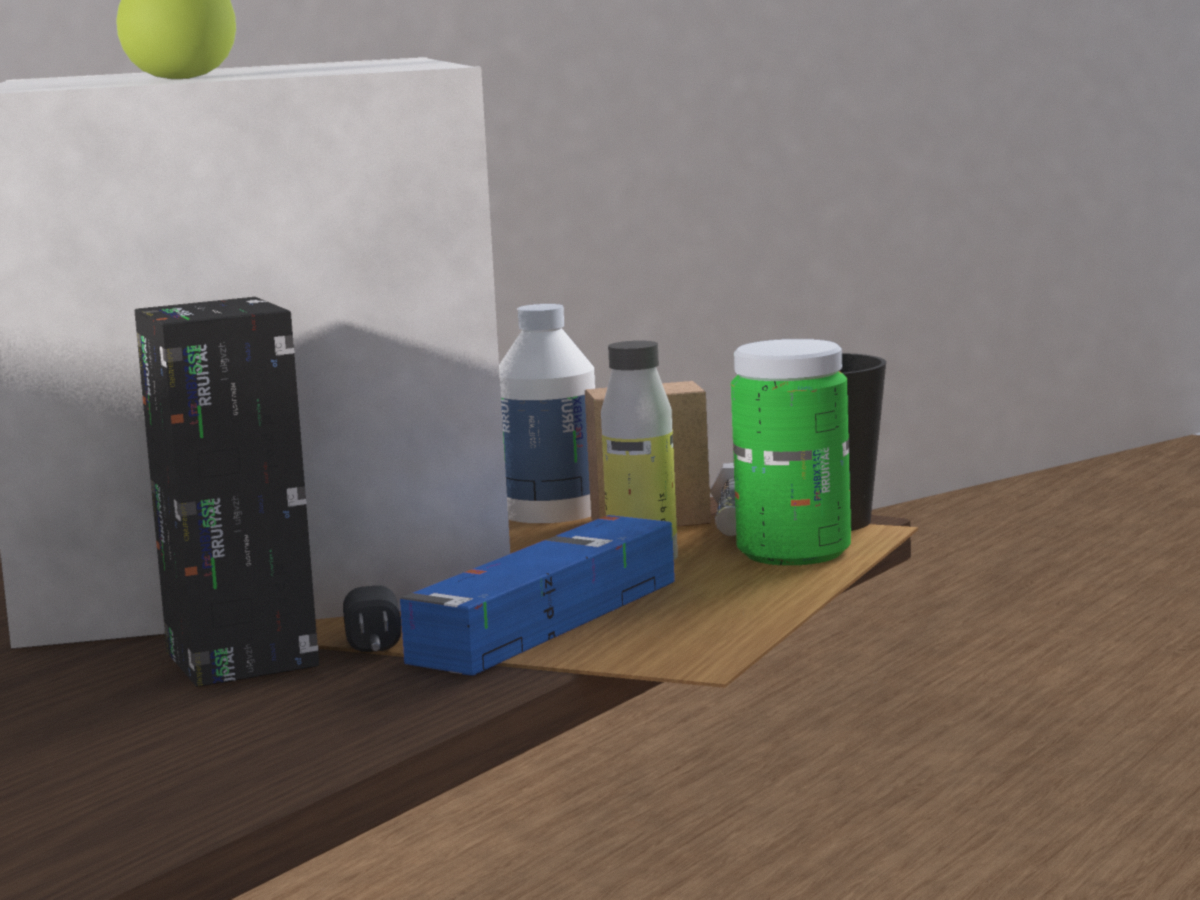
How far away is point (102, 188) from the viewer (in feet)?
3.763

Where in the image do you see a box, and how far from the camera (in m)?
(535, 594), 1.135 m

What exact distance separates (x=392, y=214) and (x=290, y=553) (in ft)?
0.658

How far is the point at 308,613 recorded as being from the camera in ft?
3.664

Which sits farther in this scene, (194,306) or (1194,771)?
(1194,771)

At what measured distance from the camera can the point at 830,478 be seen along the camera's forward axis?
1264 mm

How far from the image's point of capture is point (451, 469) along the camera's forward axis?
1.210 m

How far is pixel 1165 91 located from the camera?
5.530 metres

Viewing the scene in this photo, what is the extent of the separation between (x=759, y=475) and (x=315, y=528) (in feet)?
0.861

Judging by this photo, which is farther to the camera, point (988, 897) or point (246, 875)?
point (988, 897)

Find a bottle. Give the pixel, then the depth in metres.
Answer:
(638, 437), 1.274 metres

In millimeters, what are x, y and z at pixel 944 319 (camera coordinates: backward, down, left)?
(-5183, -315, -832)

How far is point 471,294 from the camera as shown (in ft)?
3.912

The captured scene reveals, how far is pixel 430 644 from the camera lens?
1106mm

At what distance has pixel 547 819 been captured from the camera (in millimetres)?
3284

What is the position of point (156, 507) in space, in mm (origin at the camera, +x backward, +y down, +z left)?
(-1135, 30, 234)

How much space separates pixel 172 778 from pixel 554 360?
0.498 m

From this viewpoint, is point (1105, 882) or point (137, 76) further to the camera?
point (1105, 882)

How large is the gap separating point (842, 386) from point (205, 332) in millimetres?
392
